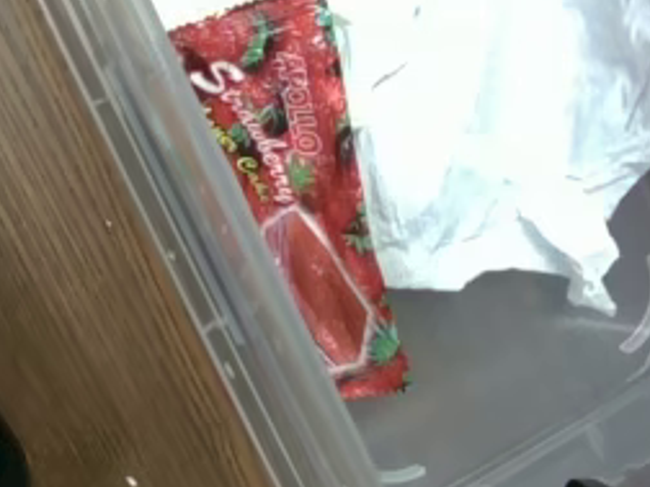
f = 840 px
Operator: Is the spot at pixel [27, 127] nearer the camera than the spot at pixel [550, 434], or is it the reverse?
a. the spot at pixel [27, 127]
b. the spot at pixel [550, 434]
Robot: a.
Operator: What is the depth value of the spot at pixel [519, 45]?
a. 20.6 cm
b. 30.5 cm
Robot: b.
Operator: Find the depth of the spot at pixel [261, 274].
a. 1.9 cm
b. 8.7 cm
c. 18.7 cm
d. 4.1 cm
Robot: c.
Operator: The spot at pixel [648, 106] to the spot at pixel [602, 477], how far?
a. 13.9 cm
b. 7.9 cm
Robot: a.
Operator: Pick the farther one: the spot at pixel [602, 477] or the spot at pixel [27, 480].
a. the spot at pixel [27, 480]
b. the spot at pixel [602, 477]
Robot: b.
